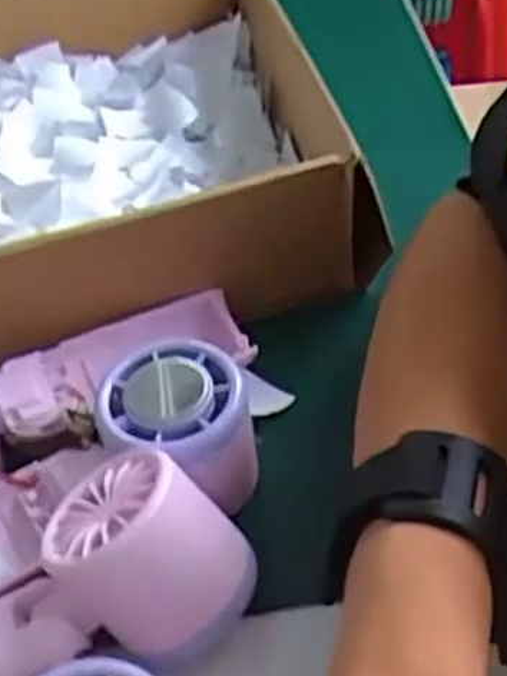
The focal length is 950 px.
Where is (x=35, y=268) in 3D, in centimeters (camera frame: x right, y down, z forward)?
(-8.7, -2.6, 39.0)

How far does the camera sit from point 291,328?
0.437 m

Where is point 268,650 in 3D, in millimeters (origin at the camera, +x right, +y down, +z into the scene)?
(5, 110, 323)

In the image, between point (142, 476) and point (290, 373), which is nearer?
point (142, 476)

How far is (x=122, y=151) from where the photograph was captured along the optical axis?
49.4 centimetres

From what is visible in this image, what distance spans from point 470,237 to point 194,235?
112 mm

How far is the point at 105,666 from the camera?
264 mm

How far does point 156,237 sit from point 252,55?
7.34 inches

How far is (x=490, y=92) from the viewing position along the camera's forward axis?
1226 mm

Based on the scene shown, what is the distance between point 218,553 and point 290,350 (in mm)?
134

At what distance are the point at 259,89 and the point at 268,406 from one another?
199mm

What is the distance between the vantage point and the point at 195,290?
0.424m

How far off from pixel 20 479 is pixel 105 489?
5.4 cm

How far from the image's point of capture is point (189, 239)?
0.401m

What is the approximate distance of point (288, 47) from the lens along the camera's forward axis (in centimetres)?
46.5

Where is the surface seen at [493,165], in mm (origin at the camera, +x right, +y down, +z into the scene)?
(83, -58, 341)

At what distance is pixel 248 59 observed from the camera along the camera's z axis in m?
0.544

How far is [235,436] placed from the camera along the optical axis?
1.138 ft

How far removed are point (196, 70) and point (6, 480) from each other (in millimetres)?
259
